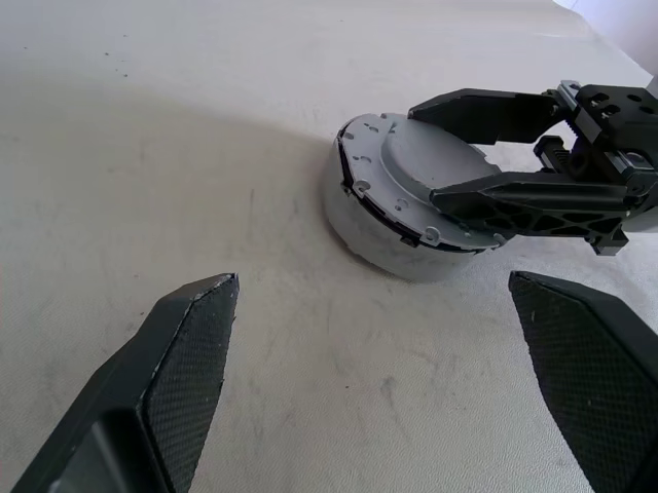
For this image, determine the depth of the motor housing at (386, 248).
Options: 6 cm | 12 cm | 18 cm | 9 cm
18 cm
Depth estimate for the spot at pixel (81, 272), please.
Options: 14 cm | 8 cm
14 cm
The spot at pixel (250, 379) is it farther from camera than the spot at pixel (459, 249)?
Options: No | Yes
No
If I'm looking through this camera, how far away is the spot at pixel (255, 195)?
Options: 37 cm | 19 cm
19 cm
What's the range from the camera to the spot at pixel (253, 199)?
Options: 40 cm | 19 cm
19 cm
Check whether the spot at pixel (467, 449) lies at a greater depth than the spot at pixel (489, 270).
Options: No | Yes
No
Please give distance of the spot at pixel (467, 449) from the motor housing at (386, 248).
Options: 4 cm | 8 cm
8 cm
